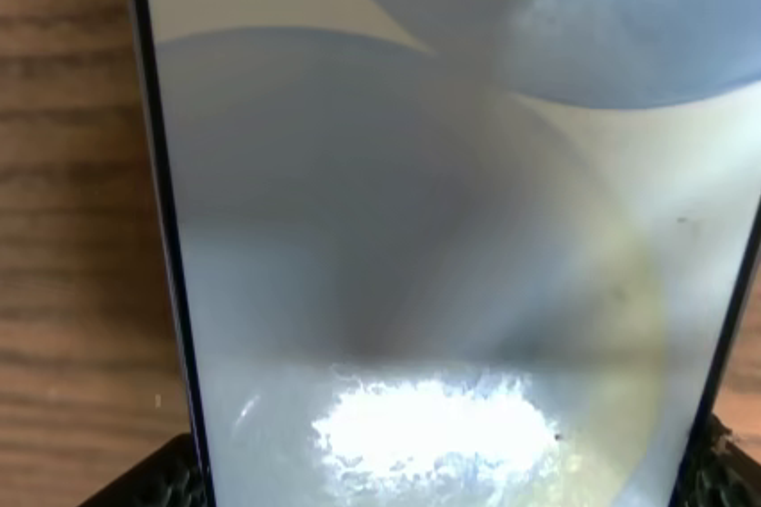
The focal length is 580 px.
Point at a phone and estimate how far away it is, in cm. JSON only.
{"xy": [476, 122], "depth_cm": 6.4}
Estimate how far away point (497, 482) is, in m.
0.08
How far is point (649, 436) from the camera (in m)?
0.08
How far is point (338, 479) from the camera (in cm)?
8.3
